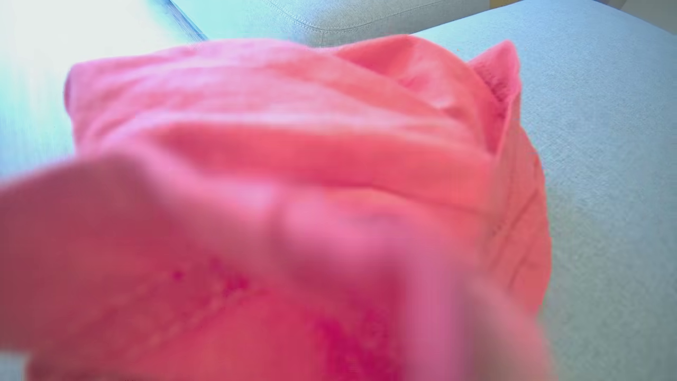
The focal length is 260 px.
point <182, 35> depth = 1006 mm
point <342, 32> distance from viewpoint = 419 mm
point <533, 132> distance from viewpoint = 255 mm
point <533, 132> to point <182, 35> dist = 1229 mm
